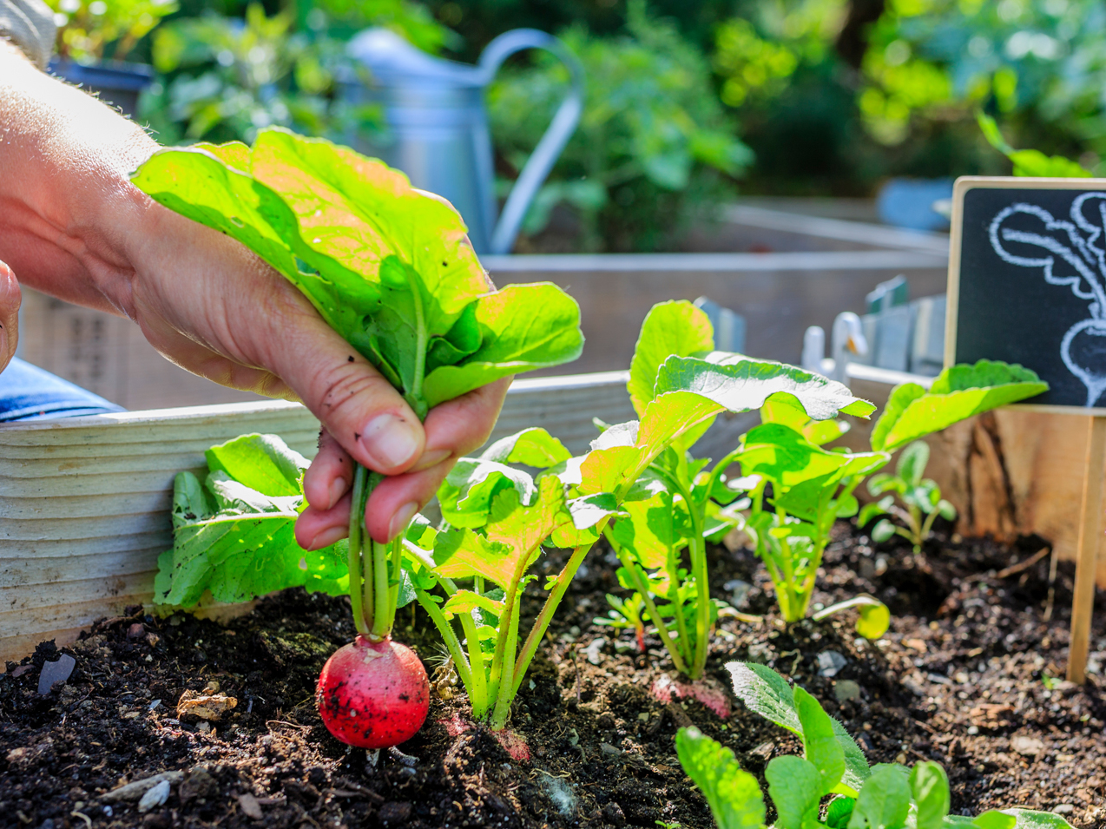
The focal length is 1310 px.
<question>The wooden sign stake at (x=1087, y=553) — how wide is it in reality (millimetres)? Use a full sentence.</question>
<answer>To grasp the wooden sign stake at (x=1087, y=553), the gripper must open about 6 mm.</answer>
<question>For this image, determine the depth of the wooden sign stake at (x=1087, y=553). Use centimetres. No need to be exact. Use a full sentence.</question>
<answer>The wooden sign stake at (x=1087, y=553) appears at a camera distance of 46 cm.</answer>
